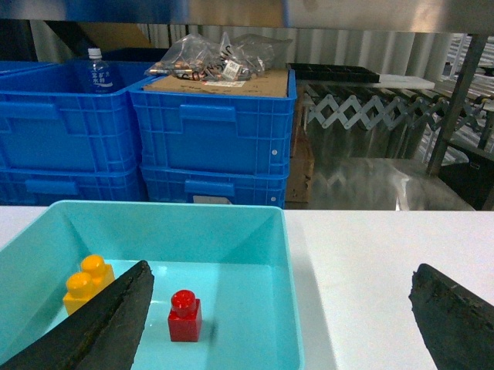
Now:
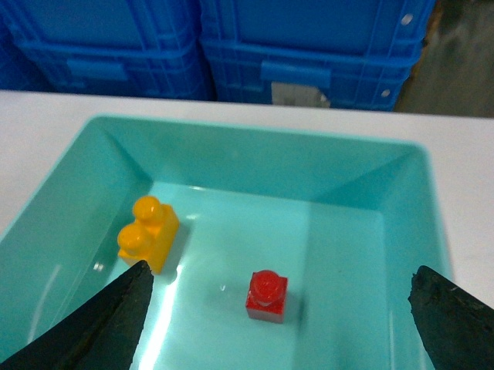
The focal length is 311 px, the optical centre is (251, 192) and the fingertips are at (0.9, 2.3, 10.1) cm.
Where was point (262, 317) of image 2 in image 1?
[181, 339]
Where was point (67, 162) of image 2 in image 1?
[26, 236]
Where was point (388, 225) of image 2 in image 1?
[274, 272]
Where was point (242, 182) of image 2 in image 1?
[166, 250]
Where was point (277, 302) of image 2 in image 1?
[191, 313]
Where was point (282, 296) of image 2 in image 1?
[195, 308]
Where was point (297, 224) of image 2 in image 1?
[209, 277]
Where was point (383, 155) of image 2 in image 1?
[258, 217]
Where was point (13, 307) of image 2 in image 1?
out of view
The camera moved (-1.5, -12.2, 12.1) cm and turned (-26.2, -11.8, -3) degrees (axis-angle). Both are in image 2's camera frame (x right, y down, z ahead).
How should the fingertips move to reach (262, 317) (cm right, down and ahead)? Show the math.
Same point in image 1: (181, 339)
Lens distortion: small
Without the rotation = (181, 339) rotated by (26.2, 11.8, 3) degrees = (247, 183)
Disparity in y = 183 - 317 = -134 px
Pixels from centre = 183 - 192 = -9 px
Depth = (focal length * move down - pixels from centre * move ahead) / disparity = (311 * (-12.2) - (-9) * 12.1) / (-134) = (-3794.2 - (-108.9)) / (-134) = -3685.3 / (-134) = 27.5 cm
Right of the camera = (x - centre x) * depth / focal length = (262 - 251) * 27.5 / 311 = 1.0 cm
Down from the camera = (y - centre y) * depth / focal length = (317 - 192) * 27.5 / 311 = 11.1 cm
Offset = (right, down, depth) - fingertips = (1.0, 11.1, 27.5) - (0.9, 2.3, 10.1) = (0.1, 8.8, 17.4) cm
Is that point where the fingertips would close? no
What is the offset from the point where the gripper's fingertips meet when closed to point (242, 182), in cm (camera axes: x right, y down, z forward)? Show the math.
Same point in image 1: (166, 250)
Lens distortion: small
Without the rotation = (166, 250) rotated by (26.2, 11.8, 3) degrees = (233, 102)
Disparity in y = 102 - 182 = -80 px
Pixels from centre = 102 - 192 = -90 px
Depth = (focal length * move down - pixels from centre * move ahead) / disparity = (311 * (-12.2) - (-90) * 12.1) / (-80) = (-3794.2 - (-1089)) / (-80) = -2705.2 / (-80) = 33.8 cm
Right of the camera = (x - centre x) * depth / focal length = (242 - 251) * 33.8 / 311 = -1.0 cm
Down from the camera = (y - centre y) * depth / focal length = (182 - 192) * 33.8 / 311 = -1.1 cm
Offset = (right, down, depth) - fingertips = (-1.0, -1.1, 33.8) - (0.9, 2.3, 10.1) = (-1.9, -3.4, 23.7) cm
Is that point where the fingertips would close? no
